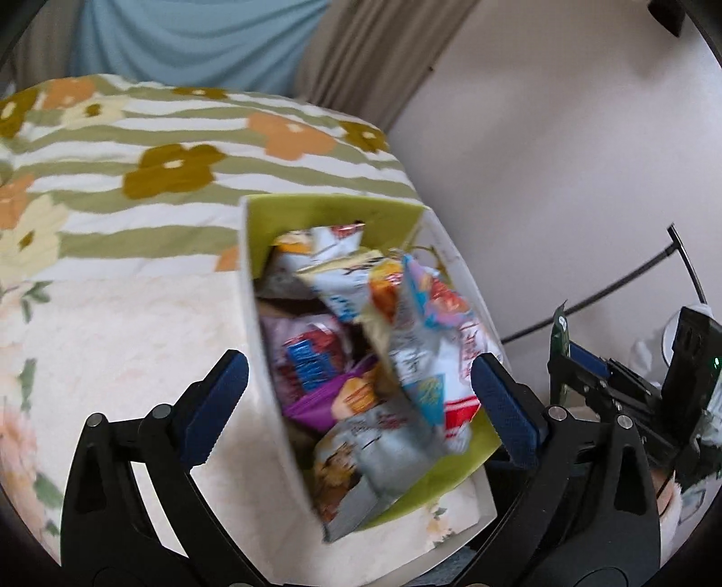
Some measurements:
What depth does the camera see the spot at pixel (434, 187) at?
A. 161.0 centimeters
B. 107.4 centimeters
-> B
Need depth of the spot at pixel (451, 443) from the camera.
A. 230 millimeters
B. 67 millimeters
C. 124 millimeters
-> C
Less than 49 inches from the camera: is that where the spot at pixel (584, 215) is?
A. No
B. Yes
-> B
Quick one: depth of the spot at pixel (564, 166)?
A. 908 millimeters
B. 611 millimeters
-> B
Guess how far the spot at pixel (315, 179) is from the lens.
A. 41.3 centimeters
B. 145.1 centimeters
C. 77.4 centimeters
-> C
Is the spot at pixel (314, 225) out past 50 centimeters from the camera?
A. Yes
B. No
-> B
